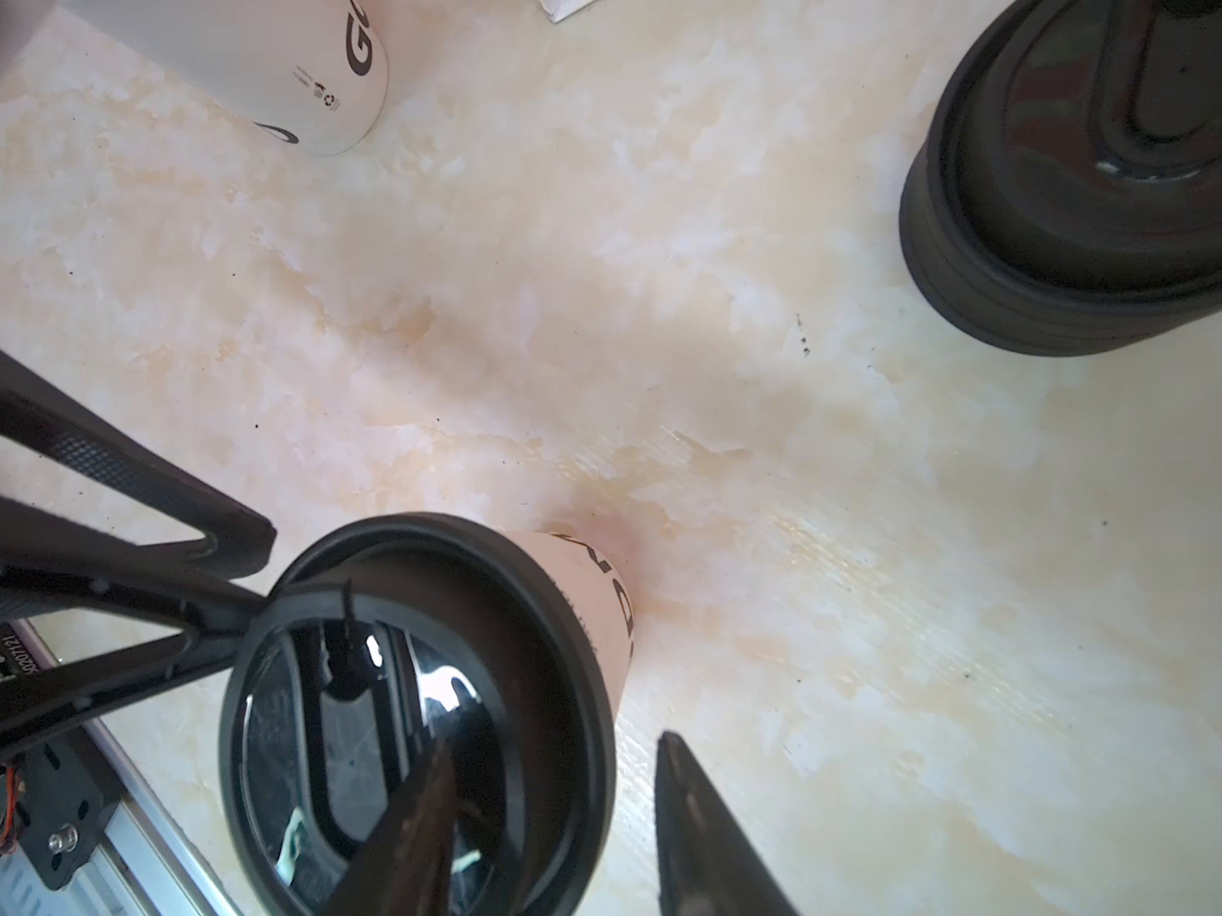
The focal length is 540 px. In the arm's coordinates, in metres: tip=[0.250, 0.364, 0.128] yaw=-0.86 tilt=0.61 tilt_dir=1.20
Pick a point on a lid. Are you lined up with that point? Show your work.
Lid: pixel (526, 633)
Where the gripper would land, going straight down: (551, 771)
Gap right in the picture ≈ -0.006 m
Gap up in the picture ≈ 0.022 m
Picture right, in the arm's axes = (cos(yaw), sin(yaw)) = (cos(-0.86), sin(-0.86)) = (0.652, -0.758)
Picture up, in the arm's axes = (-sin(yaw), cos(yaw)) = (0.758, 0.652)
Move = gap right × picture right + gap up × picture up = -0.006 × (0.652, -0.758) + 0.022 × (0.758, 0.652) = (0.013, 0.019) m
Goal = tip + move = (0.250, 0.364) + (0.013, 0.019) = (0.263, 0.383) m
Distance to move = √(0.013² + 0.019²) = 0.023 m
Lined up (within 0.02 m)? 0.023 ≥ 0.02, so no
